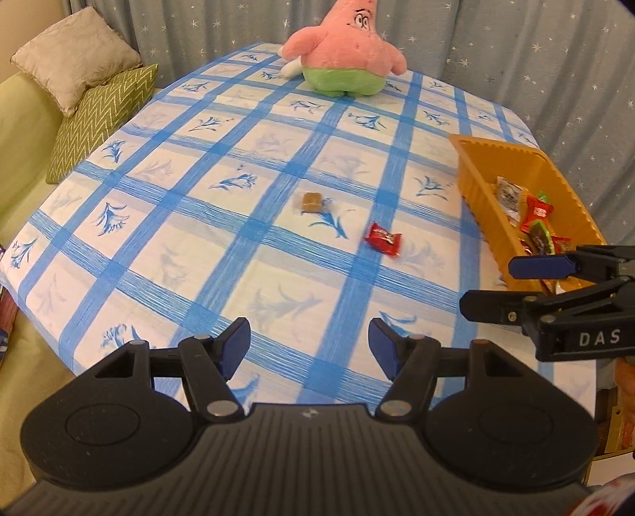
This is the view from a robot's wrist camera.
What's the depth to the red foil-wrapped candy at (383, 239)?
29.5 cm

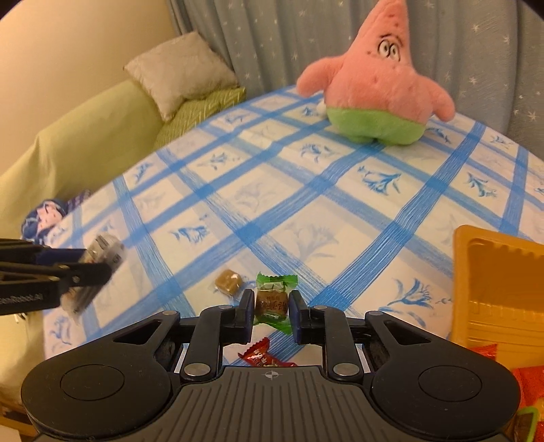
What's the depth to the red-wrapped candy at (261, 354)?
17.7 cm

